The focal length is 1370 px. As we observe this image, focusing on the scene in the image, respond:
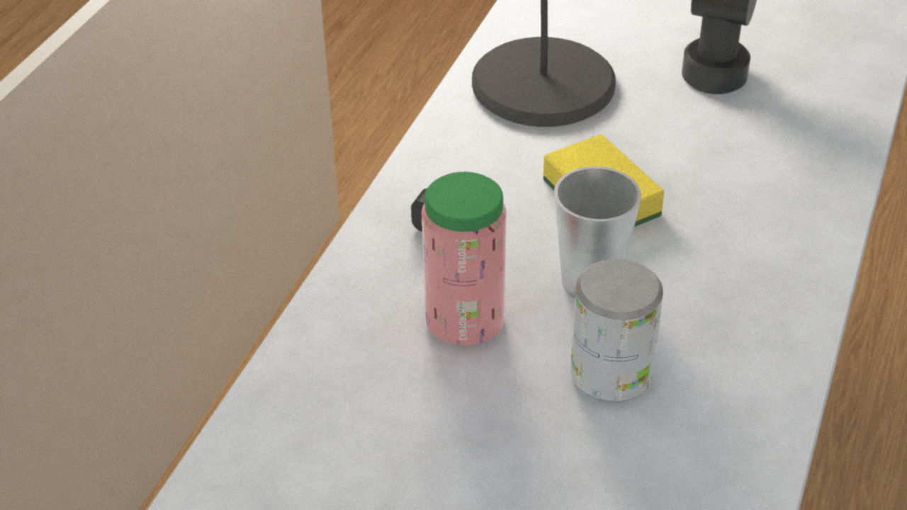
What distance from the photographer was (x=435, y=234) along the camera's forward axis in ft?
3.872

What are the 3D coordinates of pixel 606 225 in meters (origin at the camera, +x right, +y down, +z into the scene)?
(0.137, -0.026, 1.227)

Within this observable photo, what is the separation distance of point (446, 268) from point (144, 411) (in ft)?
2.588

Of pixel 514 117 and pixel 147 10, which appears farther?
pixel 147 10

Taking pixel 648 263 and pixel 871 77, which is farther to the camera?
pixel 871 77

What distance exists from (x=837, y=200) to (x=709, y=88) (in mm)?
217

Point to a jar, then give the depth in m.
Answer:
(464,258), 1.186 m

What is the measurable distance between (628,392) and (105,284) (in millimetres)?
747

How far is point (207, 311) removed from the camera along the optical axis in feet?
6.402

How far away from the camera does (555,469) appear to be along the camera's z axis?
1.155 meters

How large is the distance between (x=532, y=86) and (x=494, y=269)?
1.286ft

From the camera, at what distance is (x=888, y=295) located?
2.198 m

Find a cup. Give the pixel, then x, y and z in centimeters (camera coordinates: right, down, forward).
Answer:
[589,234], at (12.3, -1.9, 123.7)

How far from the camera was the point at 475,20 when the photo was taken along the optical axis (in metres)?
2.817

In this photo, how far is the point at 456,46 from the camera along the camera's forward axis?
2.747 m

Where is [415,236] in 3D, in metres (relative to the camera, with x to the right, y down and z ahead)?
(-0.038, -0.018, 1.380)

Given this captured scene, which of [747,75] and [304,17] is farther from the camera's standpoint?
[304,17]

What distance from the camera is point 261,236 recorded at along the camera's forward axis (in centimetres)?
206.7

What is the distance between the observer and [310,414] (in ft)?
3.954
